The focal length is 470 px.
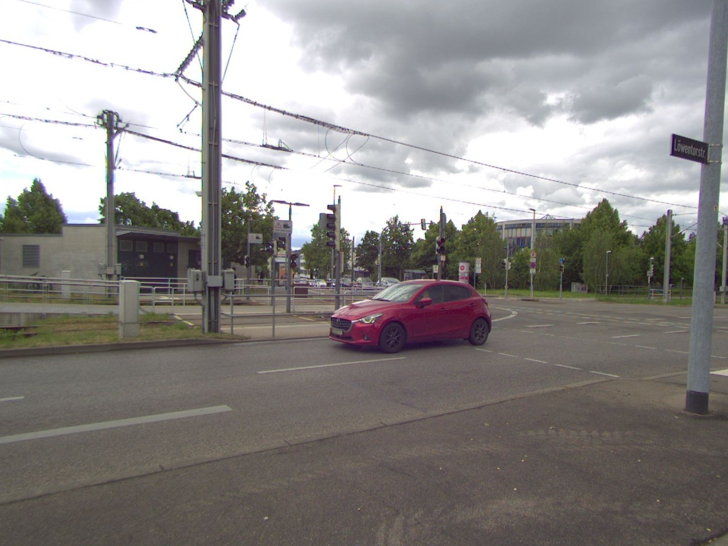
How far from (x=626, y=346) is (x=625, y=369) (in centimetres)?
343

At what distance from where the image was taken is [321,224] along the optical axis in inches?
592

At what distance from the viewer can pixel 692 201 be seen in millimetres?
5141

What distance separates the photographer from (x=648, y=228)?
6818 centimetres

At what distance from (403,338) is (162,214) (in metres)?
55.7

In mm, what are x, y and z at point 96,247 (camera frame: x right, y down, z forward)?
(-15241, -1369, 26862)

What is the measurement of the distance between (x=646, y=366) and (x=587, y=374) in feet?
5.36

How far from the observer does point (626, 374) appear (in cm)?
719

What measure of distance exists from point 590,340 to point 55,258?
1129 inches

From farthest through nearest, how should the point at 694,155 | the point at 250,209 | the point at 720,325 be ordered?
the point at 250,209 > the point at 720,325 > the point at 694,155

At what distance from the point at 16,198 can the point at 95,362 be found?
1662 inches

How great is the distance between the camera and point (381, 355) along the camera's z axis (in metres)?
8.83

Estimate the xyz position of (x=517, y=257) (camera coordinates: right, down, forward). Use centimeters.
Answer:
(2252, -214, 6972)

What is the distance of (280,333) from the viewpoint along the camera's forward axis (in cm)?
1124

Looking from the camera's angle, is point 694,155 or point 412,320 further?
point 412,320

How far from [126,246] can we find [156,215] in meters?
32.6

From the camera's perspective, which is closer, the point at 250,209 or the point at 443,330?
the point at 443,330

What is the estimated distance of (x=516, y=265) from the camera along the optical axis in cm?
7276

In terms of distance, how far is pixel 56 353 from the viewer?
8.39 m

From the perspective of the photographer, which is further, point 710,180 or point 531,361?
point 531,361

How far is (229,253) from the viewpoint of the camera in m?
31.8

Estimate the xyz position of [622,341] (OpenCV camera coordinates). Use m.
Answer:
(6.29, 1.61, 11.52)

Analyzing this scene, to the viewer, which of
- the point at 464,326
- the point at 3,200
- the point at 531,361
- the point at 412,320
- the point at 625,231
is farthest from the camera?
the point at 625,231
